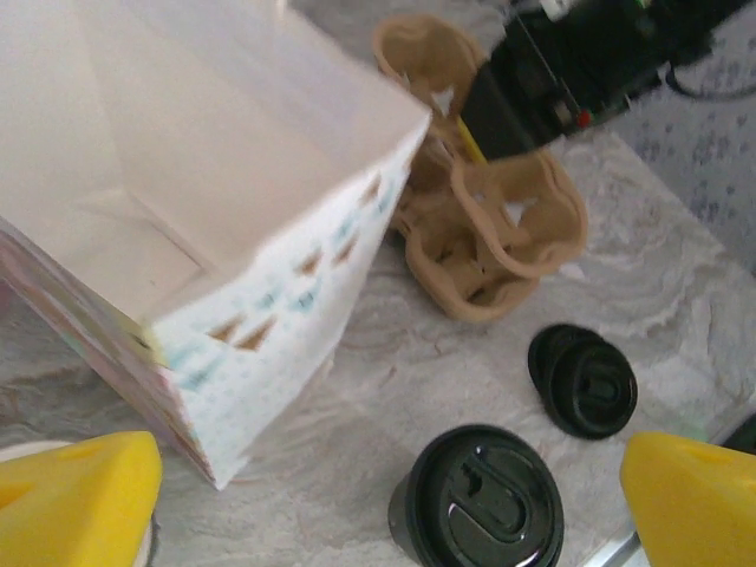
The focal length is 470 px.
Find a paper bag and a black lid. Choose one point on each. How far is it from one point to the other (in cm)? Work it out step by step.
Paper bag: at (206, 164), depth: about 26.9 cm
Black lid: at (484, 504), depth: about 23.6 cm
Gap in the image plane: about 24.0 cm
Depth gap = 26.9 - 23.6 = 3.3 cm
Distance = sqrt(gap in the image plane^2 + depth gap^2) = sqrt(24.0^2 + 3.3^2) = 24.2 cm
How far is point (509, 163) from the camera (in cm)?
35.4
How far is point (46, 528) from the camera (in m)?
0.065
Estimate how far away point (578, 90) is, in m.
0.240
